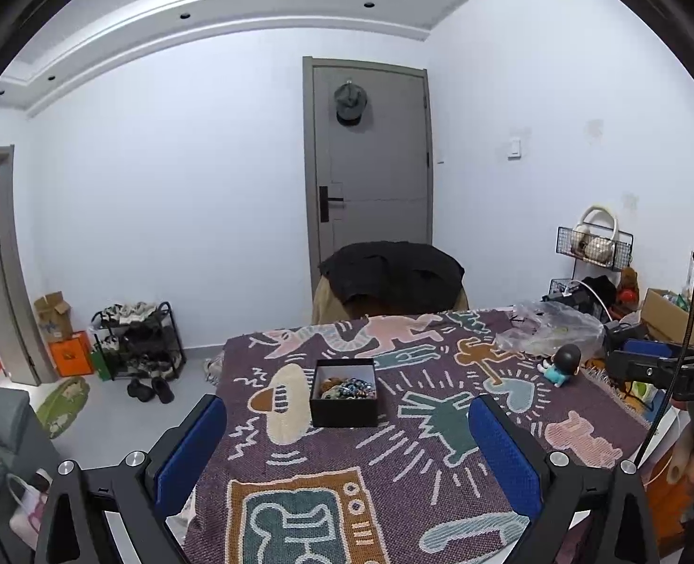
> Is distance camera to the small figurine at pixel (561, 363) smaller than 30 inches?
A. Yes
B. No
A
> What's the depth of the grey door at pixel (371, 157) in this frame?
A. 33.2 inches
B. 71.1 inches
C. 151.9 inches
B
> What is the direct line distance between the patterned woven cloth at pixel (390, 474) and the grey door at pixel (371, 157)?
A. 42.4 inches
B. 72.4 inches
B
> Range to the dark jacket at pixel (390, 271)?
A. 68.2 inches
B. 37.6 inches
B
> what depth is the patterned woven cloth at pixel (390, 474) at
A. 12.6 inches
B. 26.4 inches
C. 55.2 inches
A
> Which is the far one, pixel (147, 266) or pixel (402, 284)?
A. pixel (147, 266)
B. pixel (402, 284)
A
